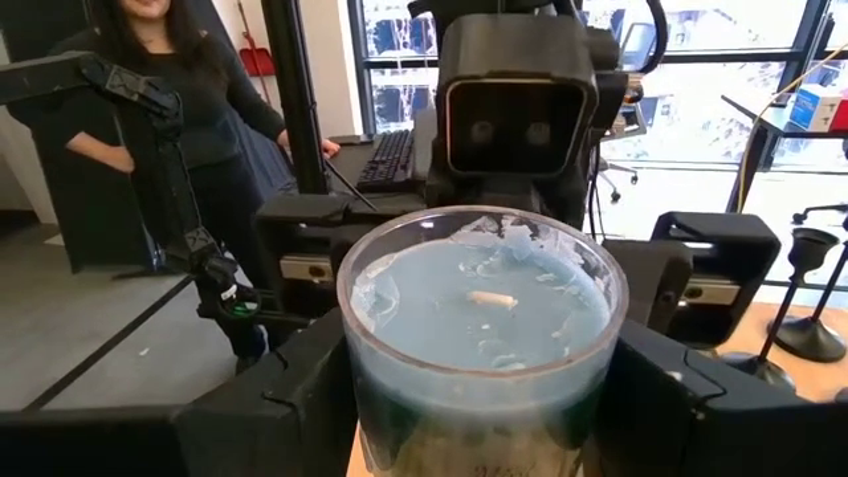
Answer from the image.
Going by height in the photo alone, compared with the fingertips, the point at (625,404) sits lower.
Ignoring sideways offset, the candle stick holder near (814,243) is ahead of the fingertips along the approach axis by 23.7 cm.
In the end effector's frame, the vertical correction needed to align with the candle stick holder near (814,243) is 7.3 cm down.
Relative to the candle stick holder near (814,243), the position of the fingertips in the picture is lower.
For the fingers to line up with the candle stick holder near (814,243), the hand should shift 31.0 cm to the right.
